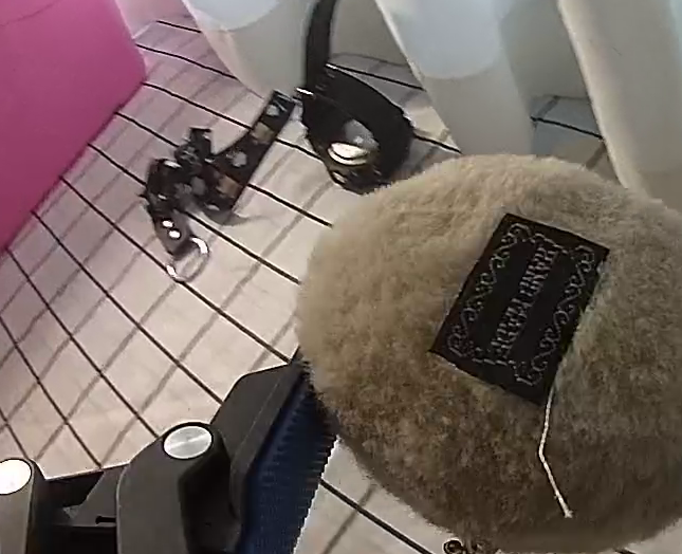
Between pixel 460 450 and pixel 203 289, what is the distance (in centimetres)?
31.6

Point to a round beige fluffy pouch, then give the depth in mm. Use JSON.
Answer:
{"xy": [533, 354], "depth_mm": 88}

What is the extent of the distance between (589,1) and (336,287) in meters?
0.136

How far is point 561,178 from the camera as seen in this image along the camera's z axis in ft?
0.326

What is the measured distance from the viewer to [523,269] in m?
0.093

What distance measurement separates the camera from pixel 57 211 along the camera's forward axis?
1.666 ft

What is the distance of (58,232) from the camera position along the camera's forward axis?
491 millimetres

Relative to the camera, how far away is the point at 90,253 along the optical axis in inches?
17.99

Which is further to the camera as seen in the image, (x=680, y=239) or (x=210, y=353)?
(x=210, y=353)

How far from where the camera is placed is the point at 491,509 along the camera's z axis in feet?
0.292

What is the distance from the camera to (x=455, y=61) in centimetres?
29.6

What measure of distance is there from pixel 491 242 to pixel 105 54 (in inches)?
20.55

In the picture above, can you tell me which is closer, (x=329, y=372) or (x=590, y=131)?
(x=329, y=372)

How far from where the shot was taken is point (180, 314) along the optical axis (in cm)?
38.5

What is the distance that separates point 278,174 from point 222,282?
3.29 inches

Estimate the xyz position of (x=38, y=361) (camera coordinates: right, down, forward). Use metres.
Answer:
(-0.212, 0.064, 0.415)

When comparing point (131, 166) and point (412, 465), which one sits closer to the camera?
point (412, 465)

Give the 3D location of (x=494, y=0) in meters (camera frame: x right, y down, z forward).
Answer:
(0.073, -0.138, 0.297)
